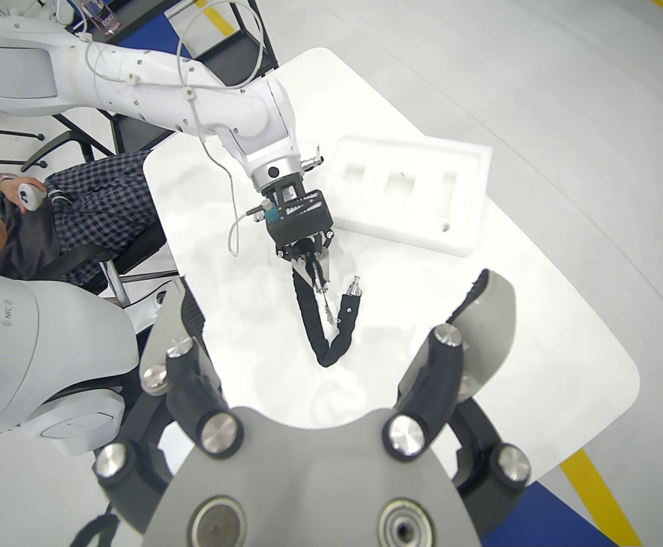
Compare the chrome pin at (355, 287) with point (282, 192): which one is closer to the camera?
Point (282, 192)
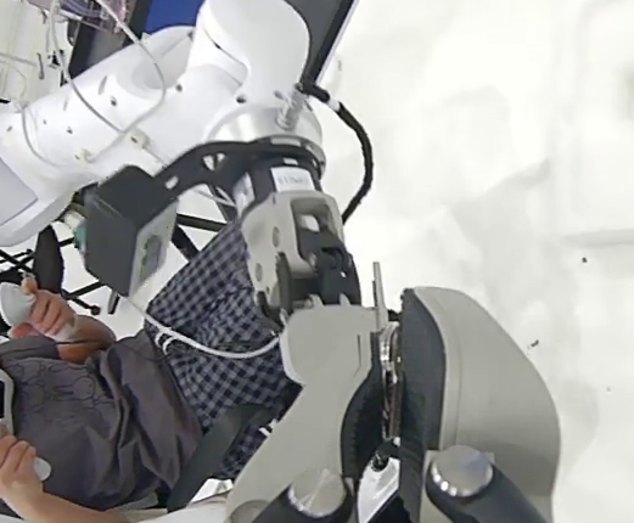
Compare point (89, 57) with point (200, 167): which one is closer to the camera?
Point (200, 167)
